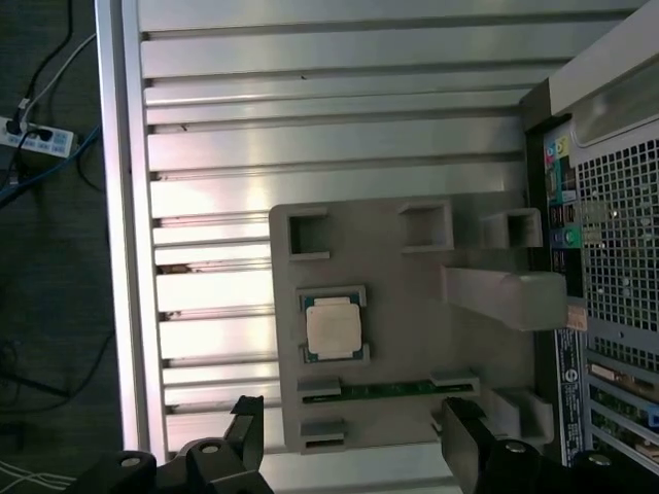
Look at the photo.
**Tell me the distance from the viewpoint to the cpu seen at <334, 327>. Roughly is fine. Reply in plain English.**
Relative to the camera, the cpu seen at <334, 327> sits at a depth of 13 inches.

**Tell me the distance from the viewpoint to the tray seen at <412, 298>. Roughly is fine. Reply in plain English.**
Relative to the camera, the tray seen at <412, 298> sits at a depth of 13 inches.

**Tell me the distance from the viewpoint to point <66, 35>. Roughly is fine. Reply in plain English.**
Relative to the camera, point <66, 35> sits at a depth of 45 inches.

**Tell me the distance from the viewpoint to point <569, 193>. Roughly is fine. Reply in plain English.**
Relative to the camera, point <569, 193> sits at a depth of 12 inches.

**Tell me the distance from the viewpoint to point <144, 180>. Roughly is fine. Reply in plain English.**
Relative to the camera, point <144, 180> sits at a depth of 13 inches.

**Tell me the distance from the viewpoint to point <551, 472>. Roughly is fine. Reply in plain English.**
Relative to the camera, point <551, 472> sits at a depth of 4 inches.

